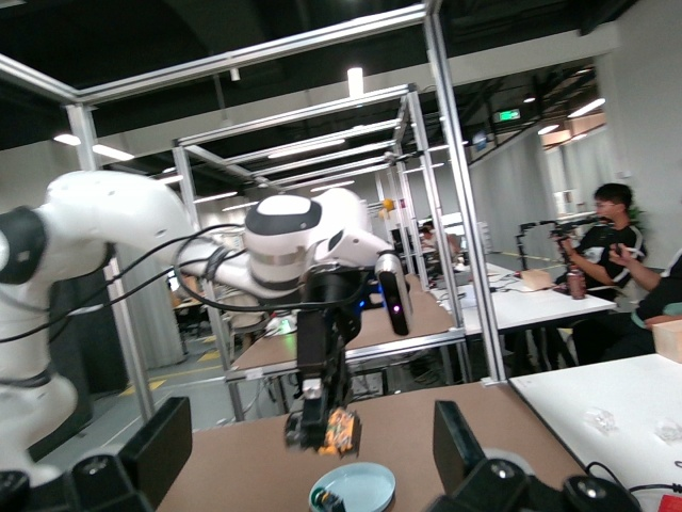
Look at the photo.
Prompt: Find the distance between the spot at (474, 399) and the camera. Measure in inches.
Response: Roughly 47.6 in from the viewpoint.

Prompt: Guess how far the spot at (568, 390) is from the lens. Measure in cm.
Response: The depth is 113.8 cm.

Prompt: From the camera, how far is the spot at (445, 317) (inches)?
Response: Roughly 87.4 in from the viewpoint.

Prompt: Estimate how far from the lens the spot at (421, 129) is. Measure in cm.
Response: Depth: 192.9 cm.

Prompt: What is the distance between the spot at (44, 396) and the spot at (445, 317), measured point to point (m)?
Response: approx 1.867 m

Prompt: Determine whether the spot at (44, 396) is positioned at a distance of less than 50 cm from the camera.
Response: no

